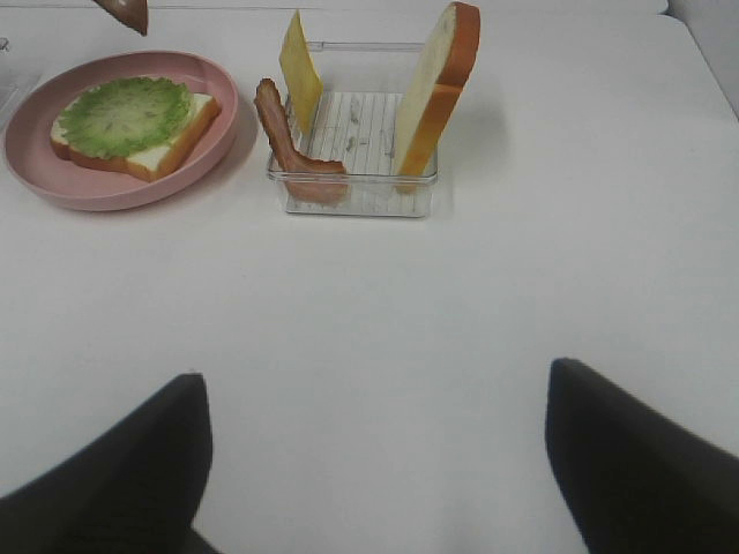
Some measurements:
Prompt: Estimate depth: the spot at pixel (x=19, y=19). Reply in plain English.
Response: In this image, the depth of the spot at pixel (x=19, y=19) is roughly 68.4 centimetres.

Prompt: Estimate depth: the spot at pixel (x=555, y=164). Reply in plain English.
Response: In this image, the depth of the spot at pixel (x=555, y=164) is roughly 50.3 centimetres.

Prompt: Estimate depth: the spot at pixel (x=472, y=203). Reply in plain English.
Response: In this image, the depth of the spot at pixel (x=472, y=203) is roughly 47.6 centimetres.

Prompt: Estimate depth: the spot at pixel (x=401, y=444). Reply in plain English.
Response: In this image, the depth of the spot at pixel (x=401, y=444) is roughly 35.0 centimetres.

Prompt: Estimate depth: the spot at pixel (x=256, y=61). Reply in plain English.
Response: In this image, the depth of the spot at pixel (x=256, y=61) is roughly 61.6 centimetres.

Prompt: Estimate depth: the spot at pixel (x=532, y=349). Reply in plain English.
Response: In this image, the depth of the spot at pixel (x=532, y=349) is roughly 38.9 centimetres.

